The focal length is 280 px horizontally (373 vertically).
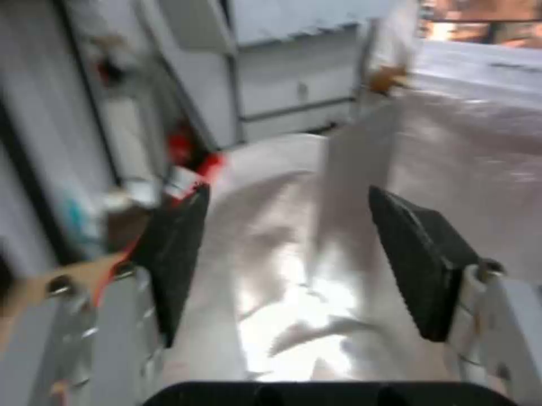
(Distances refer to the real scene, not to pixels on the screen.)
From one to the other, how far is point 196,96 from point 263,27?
81.2 cm

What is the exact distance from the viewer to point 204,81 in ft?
8.672

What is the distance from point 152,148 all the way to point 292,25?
153.4 cm

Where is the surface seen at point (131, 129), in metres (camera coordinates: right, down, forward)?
(-0.789, -0.314, 1.534)

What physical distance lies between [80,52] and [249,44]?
1675 mm

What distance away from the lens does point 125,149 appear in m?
1.557

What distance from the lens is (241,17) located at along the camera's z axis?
7.685ft

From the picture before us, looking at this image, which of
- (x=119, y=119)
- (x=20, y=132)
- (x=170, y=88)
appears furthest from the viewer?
(x=170, y=88)

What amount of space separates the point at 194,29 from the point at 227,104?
1.271 m

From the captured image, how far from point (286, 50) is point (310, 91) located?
421mm

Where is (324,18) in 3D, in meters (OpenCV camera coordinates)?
(0.495, -1.303, 2.547)

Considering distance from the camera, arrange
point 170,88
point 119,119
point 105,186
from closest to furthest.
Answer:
point 105,186 < point 119,119 < point 170,88

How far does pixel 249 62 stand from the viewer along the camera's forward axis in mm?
2658

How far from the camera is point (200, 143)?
2582 mm

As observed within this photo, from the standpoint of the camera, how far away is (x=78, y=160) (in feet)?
3.130

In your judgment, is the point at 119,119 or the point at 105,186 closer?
the point at 105,186

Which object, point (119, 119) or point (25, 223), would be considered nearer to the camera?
point (25, 223)

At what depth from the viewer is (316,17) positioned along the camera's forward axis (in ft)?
8.287

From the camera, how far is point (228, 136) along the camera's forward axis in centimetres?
291.0

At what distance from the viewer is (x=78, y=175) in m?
0.946

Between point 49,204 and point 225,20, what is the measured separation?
103.9 centimetres

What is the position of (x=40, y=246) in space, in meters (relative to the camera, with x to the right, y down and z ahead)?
(-0.600, 0.081, 0.706)

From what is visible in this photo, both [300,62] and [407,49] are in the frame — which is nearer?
[407,49]
